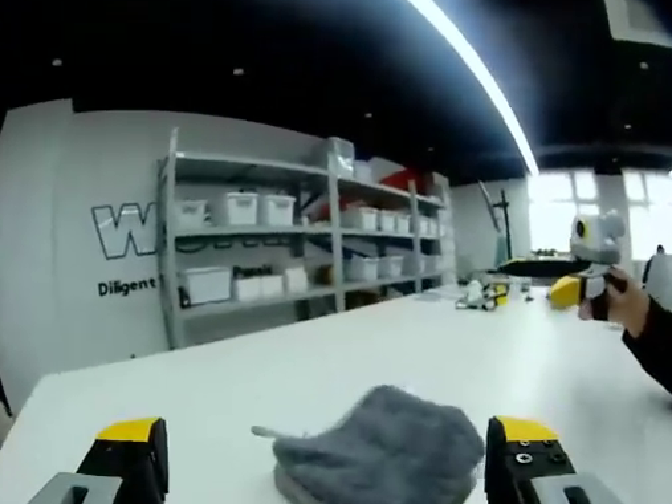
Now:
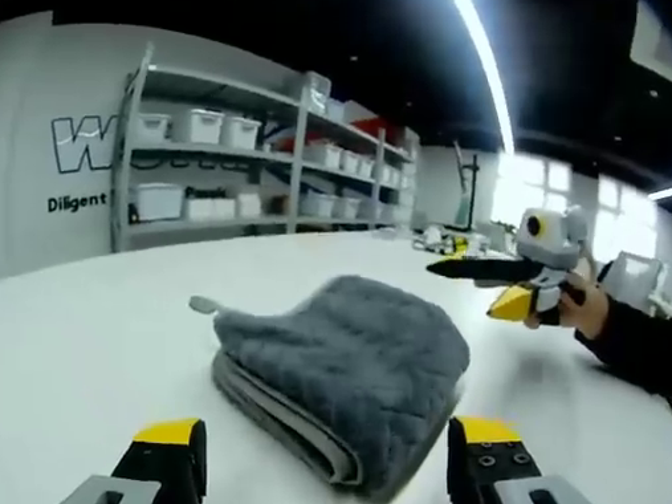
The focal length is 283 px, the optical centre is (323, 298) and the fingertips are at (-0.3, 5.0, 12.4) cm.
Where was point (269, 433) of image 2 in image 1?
out of view
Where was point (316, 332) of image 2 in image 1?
[351, 449]
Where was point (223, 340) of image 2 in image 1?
[279, 460]
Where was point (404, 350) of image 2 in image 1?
[420, 460]
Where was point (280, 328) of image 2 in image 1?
[322, 451]
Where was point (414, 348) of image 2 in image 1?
[428, 456]
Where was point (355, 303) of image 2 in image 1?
[384, 418]
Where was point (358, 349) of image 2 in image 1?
[383, 463]
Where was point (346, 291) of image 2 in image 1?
[378, 405]
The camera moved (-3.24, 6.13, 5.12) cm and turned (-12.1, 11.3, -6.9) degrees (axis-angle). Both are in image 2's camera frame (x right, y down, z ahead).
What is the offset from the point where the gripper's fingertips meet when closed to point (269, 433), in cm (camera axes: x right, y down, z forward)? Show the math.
Same point in image 1: out of view, so can't triangulate
Depth by eye ≈ 17.2 cm
Right of the camera ≈ -3.6 cm
Down from the camera ≈ 9.0 cm
From the fingertips = (right, down, depth) - fingertips = (-3.6, 9.0, 17.2) - (-0.3, 5.0, 12.4) = (-3.3, 4.0, 4.8) cm
Between the fingers? no
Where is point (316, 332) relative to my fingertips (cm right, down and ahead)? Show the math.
Same point in image 1: (351, 449)
Lens distortion: too large to triangulate
Depth by eye ≈ 20.1 cm
Right of the camera = (x - centre x) * depth / focal length = (316 - 323) * 20.1 / 283 = -0.5 cm
Down from the camera = (y - centre y) * depth / focal length = (332 - 298) * 20.1 / 283 = 2.4 cm
From the fingertips = (right, down, depth) - fingertips = (-0.5, 2.4, 20.1) - (-0.3, 5.0, 12.4) = (-0.2, -2.6, 7.7) cm
Between the fingers? no
